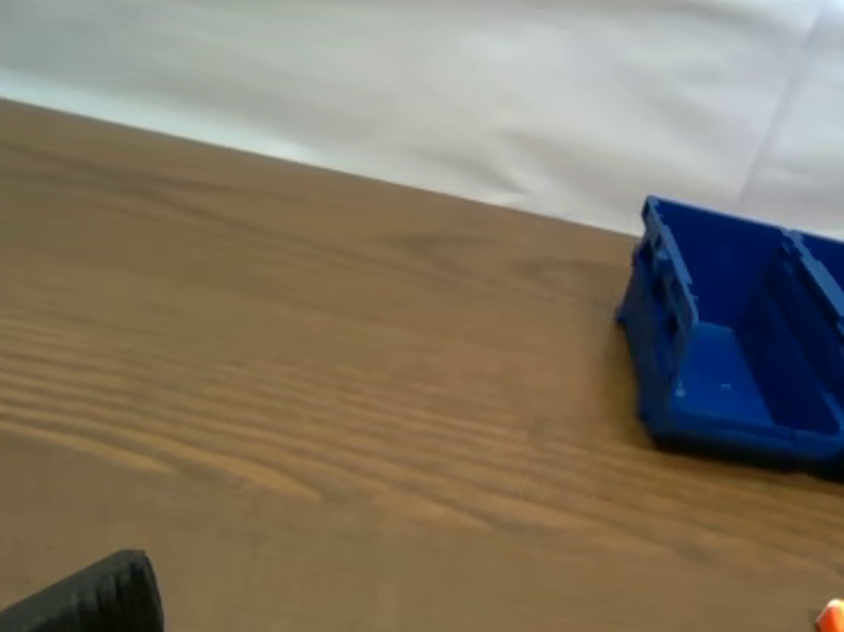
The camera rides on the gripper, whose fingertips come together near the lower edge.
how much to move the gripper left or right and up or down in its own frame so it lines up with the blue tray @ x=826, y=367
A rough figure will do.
To line the gripper up with the blue tray @ x=826, y=367 in its own frame, it should move 16cm to the right and 12cm down.
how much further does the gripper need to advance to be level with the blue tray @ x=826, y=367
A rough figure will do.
Approximately 29cm.
